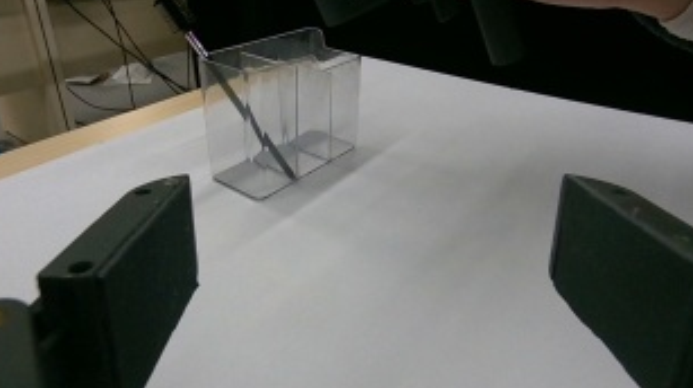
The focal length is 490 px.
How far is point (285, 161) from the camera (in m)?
0.381
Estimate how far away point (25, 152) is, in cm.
48.3
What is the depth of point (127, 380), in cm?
6.9
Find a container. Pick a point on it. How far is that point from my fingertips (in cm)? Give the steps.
Where the fingertips would meet: at (378, 202), depth ≈ 11.4 cm
Container: at (281, 113), depth ≈ 35.8 cm
Ahead = object depth - fingertip depth = 35.8 - 11.4 = 24.4 cm
Right of the fingertips ≈ -5.0 cm
Down from the fingertips ≈ -4.8 cm
Straight-line distance = √(ahead² + right² + down²) = √(24.4² + (-5.0)² + (-4.8)²) = 25.4 cm
